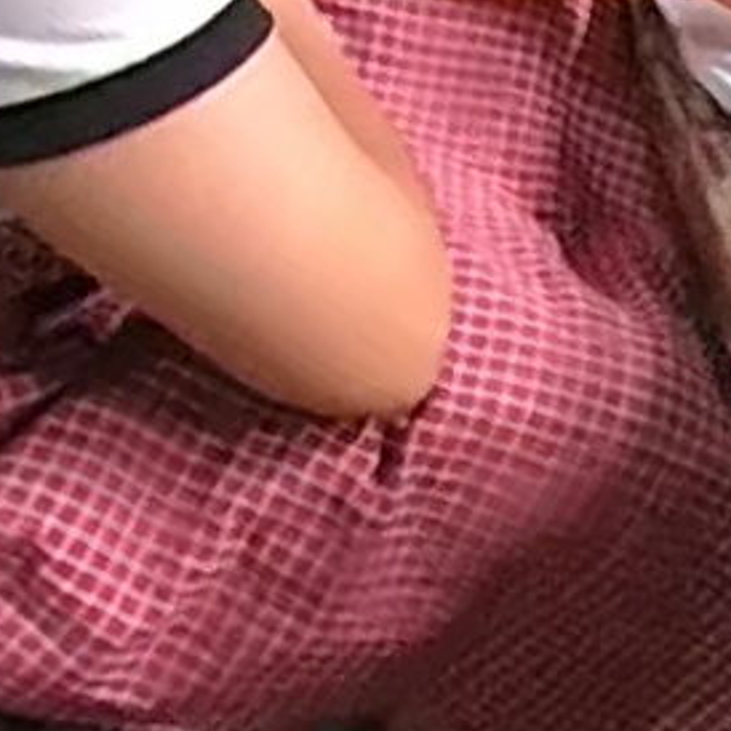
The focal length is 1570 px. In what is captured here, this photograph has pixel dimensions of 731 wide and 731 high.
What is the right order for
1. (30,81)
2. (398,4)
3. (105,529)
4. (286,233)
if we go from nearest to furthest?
(30,81) → (286,233) → (105,529) → (398,4)

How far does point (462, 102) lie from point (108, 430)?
0.281m

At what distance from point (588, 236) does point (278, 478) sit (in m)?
0.221

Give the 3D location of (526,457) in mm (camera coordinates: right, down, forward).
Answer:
(69, 39, 664)

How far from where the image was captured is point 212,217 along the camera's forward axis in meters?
0.525

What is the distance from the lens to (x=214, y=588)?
664 mm

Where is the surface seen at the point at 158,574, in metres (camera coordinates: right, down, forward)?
(-0.083, 0.085, 0.657)

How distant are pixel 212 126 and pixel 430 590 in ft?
0.855

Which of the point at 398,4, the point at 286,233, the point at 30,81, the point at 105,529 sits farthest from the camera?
the point at 398,4

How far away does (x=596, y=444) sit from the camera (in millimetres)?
672

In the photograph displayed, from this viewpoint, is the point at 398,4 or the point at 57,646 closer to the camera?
the point at 57,646

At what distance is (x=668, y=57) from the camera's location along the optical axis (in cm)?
77.0

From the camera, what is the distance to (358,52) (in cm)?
82.4

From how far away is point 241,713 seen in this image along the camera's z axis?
2.305 feet

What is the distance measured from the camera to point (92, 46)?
0.479m

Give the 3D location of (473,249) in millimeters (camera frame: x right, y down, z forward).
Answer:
(49, -52, 705)

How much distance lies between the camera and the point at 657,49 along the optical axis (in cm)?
78.6

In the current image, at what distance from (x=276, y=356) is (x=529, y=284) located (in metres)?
0.165

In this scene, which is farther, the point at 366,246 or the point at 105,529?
the point at 105,529

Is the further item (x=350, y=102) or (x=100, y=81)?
(x=350, y=102)

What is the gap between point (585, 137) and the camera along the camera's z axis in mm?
820

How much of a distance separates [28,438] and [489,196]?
26.5cm

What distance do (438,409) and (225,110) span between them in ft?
0.613
